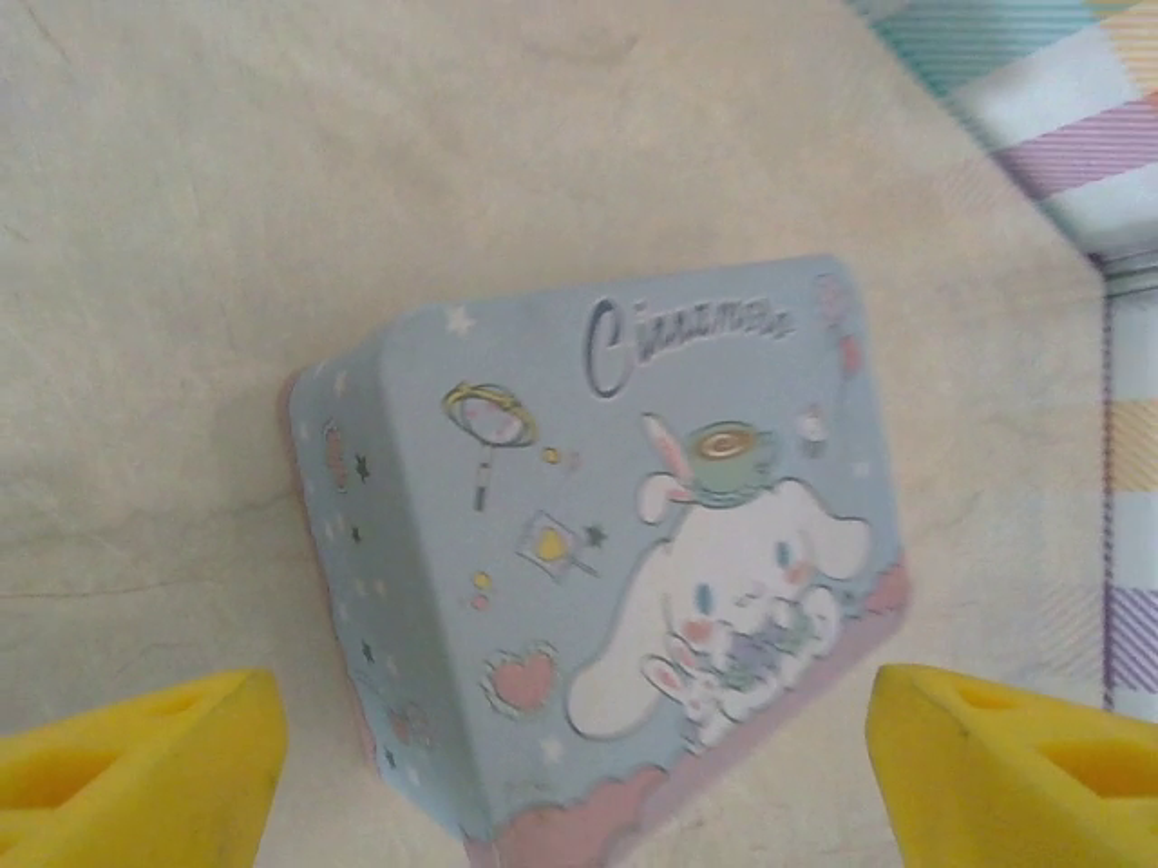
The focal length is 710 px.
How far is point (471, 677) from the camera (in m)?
0.140
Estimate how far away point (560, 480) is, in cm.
15.6
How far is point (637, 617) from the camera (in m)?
0.167
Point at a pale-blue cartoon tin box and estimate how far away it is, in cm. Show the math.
Location: (601, 510)
Opposite edges: (562, 291), (655, 823)
Apparent span = sqrt((655 - 562)**2 + (823 - 291)**2) = 540 px
Physical span ~ 12.6 cm
Depth = focal length * physical span / apparent span = 710 * 12.6 / 540 = 16.6 cm
